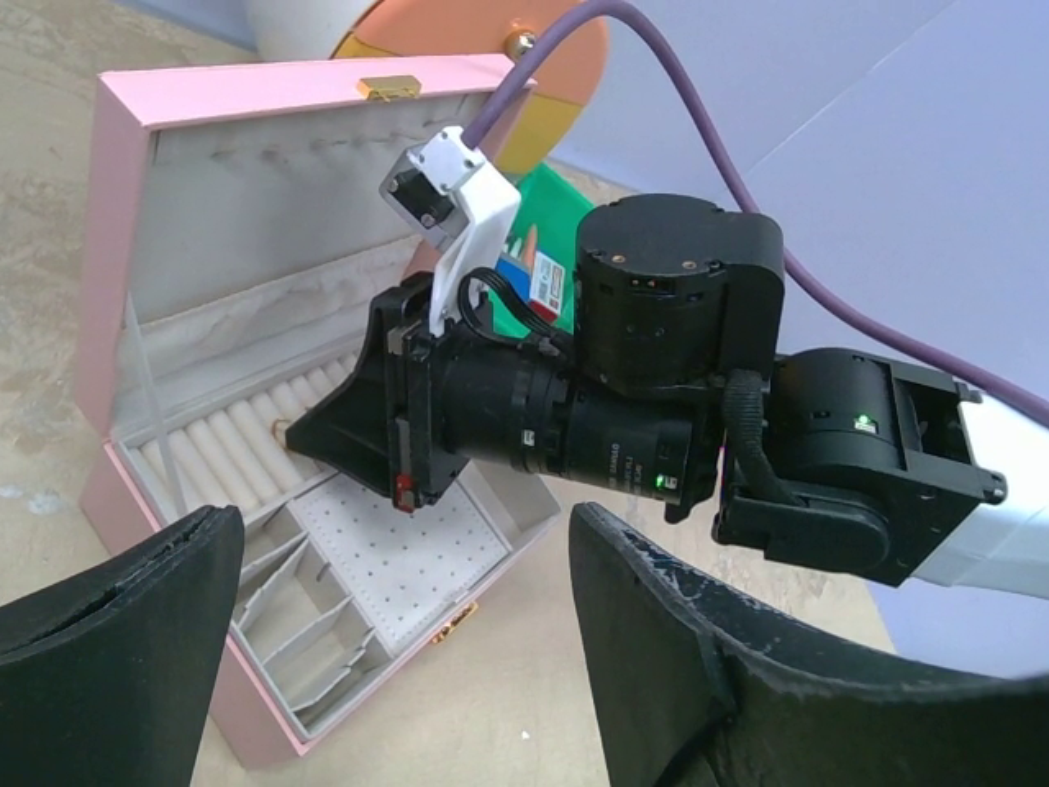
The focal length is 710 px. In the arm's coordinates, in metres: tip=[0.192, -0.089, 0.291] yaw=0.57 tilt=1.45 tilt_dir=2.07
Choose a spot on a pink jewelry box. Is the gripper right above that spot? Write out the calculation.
Pink jewelry box: at (248, 238)
Spot straight below the gripper: (128, 726)
Error right in the image ≈ -0.023 m, ignoring height (the point only appears right of the landing spot because of the viewpoint)
Error up in the image ≈ 0.181 m
Image right, in the arm's axes = (cos(yaw), sin(yaw)) = (cos(0.57), sin(0.57)) = (0.842, 0.540)
Image up, in the arm's axes = (-sin(yaw), cos(yaw)) = (-0.540, 0.842)
Move = error right · image right + error up · image up = -0.023 · (0.842, 0.540) + 0.181 · (-0.540, 0.842) = (-0.117, 0.140) m
New position = tip + move = (0.192, -0.089) + (-0.117, 0.140) = (0.075, 0.051) m
Distance to move = √((-0.117)² + 0.140²) = 0.182 m
Lined up (within 0.02 m)? 0.182 ≥ 0.02, so no
